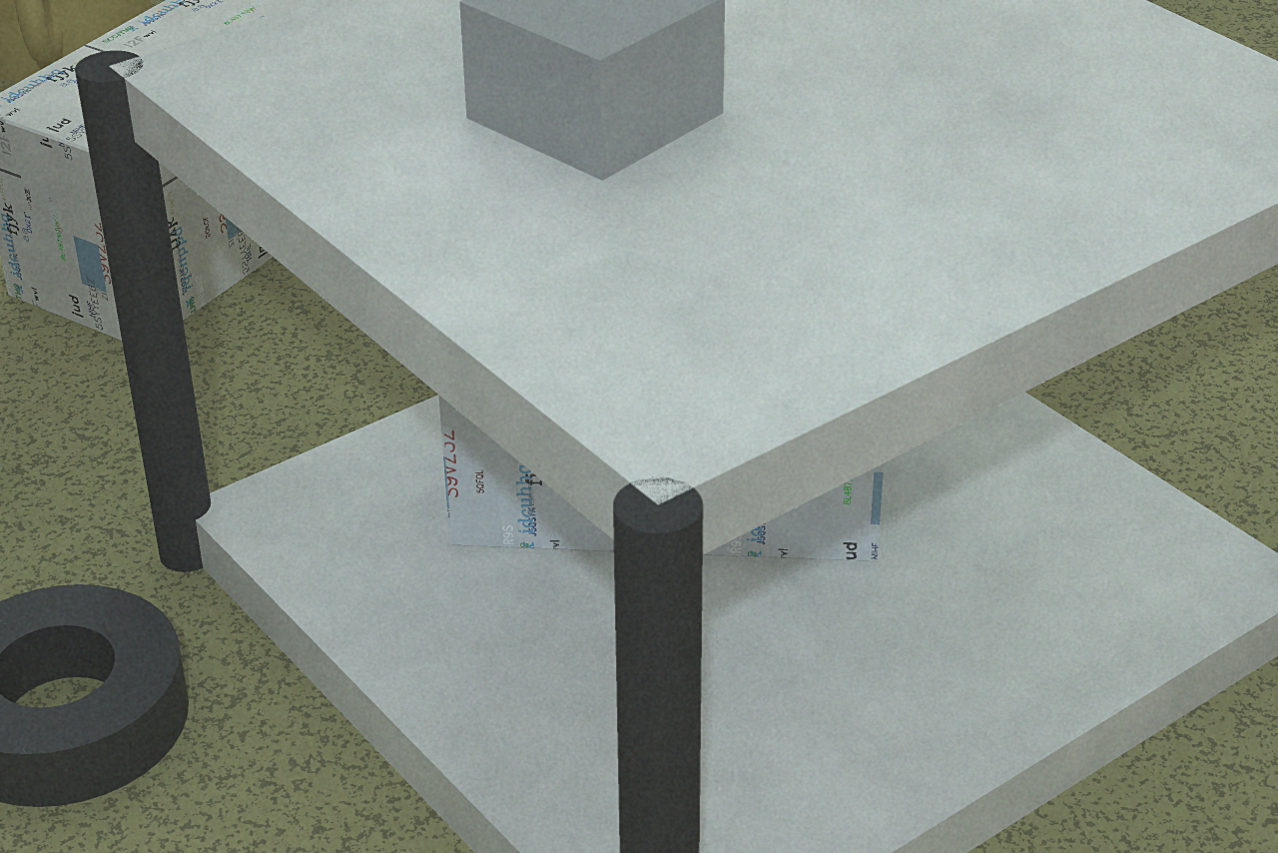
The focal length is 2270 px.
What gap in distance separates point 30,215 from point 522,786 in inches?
11.67

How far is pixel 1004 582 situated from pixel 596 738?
12.7 cm

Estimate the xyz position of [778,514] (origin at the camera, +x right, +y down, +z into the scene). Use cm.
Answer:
(2.8, 1.8, 45.3)

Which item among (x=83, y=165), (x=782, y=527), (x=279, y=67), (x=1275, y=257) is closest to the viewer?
(x=1275, y=257)

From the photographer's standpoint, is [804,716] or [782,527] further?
[782,527]

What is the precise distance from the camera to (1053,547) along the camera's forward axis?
2.094 feet

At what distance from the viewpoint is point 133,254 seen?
1.955 feet

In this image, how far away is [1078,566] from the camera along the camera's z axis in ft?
2.072

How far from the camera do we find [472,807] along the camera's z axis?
0.561m

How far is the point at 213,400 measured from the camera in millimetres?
729

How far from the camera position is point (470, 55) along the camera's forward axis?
0.537 m

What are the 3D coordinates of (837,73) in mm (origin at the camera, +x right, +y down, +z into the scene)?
(49, -88, 566)

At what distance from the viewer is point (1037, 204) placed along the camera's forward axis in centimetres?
51.5

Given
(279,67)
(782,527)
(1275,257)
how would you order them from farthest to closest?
1. (782,527)
2. (279,67)
3. (1275,257)

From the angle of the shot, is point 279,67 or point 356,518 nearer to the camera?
point 279,67

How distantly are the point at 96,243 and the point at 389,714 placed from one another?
22.9 centimetres

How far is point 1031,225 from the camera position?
508mm

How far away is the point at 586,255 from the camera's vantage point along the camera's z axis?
0.499 m

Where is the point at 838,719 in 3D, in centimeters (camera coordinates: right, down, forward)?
(5.1, 7.5, 58.3)

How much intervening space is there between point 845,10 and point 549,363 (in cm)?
17.6

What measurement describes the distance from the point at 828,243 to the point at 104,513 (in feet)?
0.917

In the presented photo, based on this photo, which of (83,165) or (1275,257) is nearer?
(1275,257)

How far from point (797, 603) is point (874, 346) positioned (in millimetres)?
164
